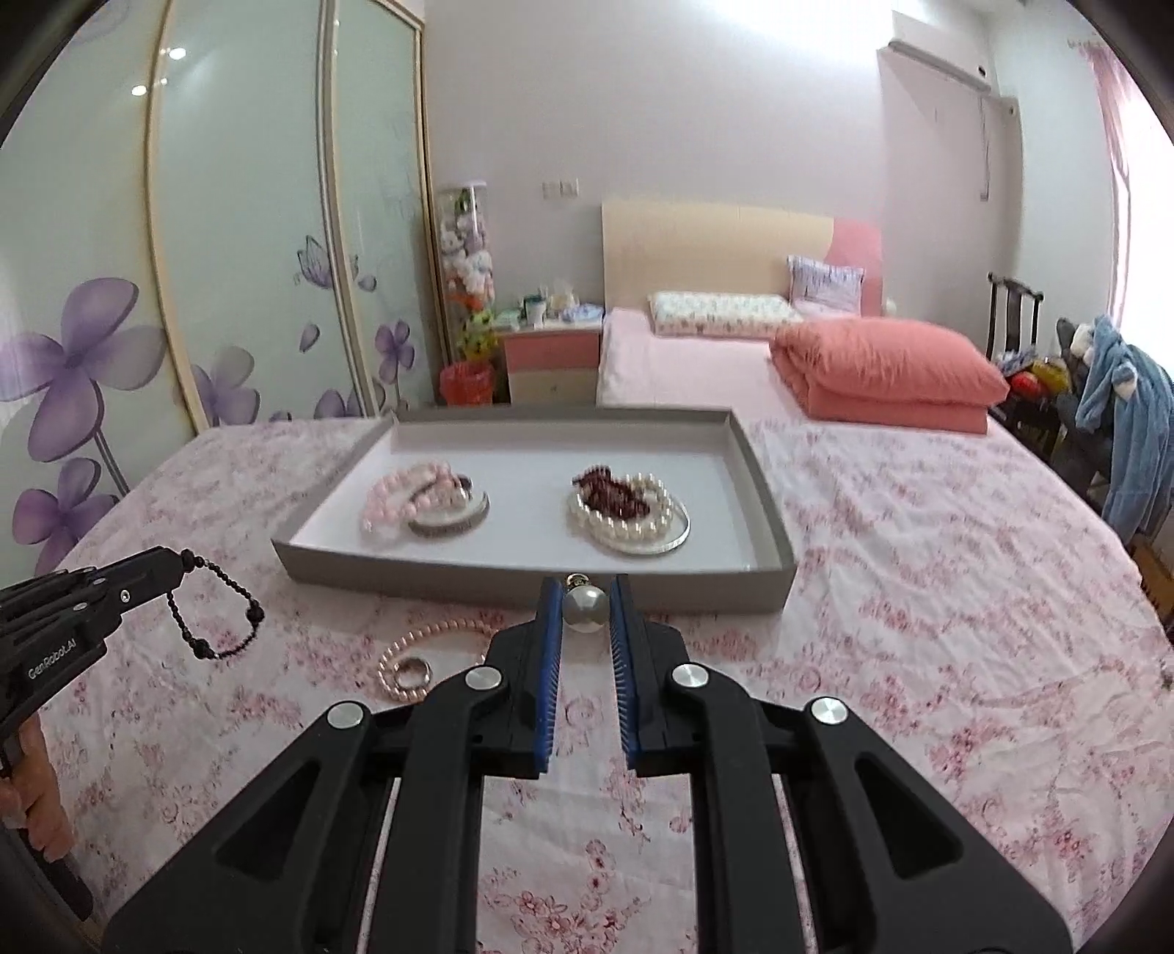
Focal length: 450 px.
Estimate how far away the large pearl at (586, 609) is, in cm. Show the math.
Physical span ≈ 1.3 cm
Endpoints: (586, 584), (586, 632)
Apparent span = 632 - 584 = 48 px
Distance from the camera = focal length * physical span / apparent span = 450 * 1.3 / 48 = 12.2 cm
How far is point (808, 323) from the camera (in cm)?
124.8
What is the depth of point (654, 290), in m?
2.10
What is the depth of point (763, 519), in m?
0.28
